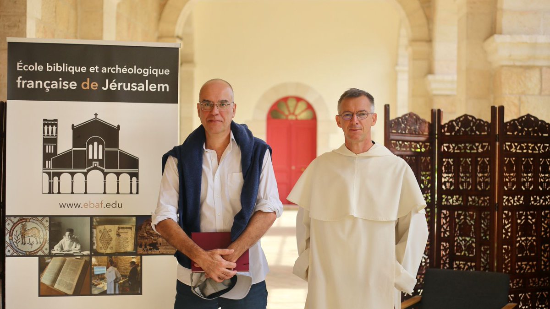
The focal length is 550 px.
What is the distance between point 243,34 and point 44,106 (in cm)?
1048

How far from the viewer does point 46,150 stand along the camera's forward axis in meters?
3.20

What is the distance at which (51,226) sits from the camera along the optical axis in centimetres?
322

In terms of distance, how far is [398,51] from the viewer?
13.1 m

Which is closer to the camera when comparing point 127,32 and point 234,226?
point 234,226

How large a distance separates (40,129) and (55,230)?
604 mm

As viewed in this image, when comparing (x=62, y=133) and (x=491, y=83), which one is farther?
(x=491, y=83)

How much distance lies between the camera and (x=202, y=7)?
13219mm

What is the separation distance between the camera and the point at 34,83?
3.19 meters

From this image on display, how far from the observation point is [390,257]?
2307 millimetres

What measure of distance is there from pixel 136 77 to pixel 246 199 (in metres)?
1.28

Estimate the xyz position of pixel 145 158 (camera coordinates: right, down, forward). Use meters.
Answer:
(-0.77, 0.02, 3.24)

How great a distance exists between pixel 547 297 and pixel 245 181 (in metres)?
3.28

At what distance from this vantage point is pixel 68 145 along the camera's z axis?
3.22 metres

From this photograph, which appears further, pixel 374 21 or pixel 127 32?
pixel 374 21

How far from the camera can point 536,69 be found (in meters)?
6.11

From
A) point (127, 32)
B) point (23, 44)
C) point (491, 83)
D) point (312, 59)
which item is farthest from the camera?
point (312, 59)

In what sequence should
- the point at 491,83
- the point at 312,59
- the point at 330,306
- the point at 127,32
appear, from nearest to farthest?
the point at 330,306 < the point at 491,83 < the point at 127,32 < the point at 312,59

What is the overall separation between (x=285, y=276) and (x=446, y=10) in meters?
5.13

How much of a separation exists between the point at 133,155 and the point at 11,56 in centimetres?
89

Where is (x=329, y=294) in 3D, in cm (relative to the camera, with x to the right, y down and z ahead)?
(24, 60, 237)

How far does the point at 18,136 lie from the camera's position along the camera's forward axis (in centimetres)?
319

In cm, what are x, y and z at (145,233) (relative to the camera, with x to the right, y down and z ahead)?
(-77, 47, 327)
